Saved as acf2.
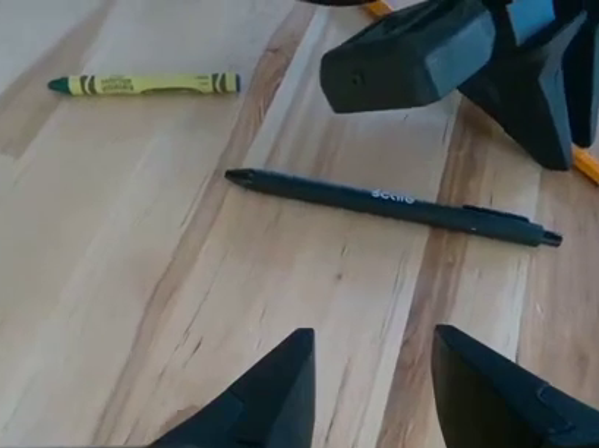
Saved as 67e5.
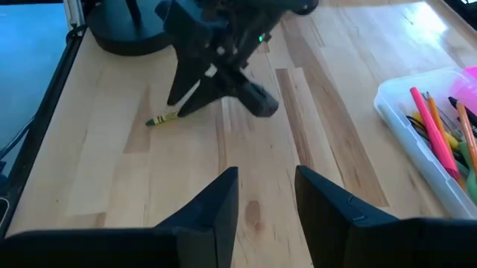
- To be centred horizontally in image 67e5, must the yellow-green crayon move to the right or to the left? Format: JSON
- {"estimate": "right"}
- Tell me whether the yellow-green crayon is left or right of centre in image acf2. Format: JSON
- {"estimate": "left"}
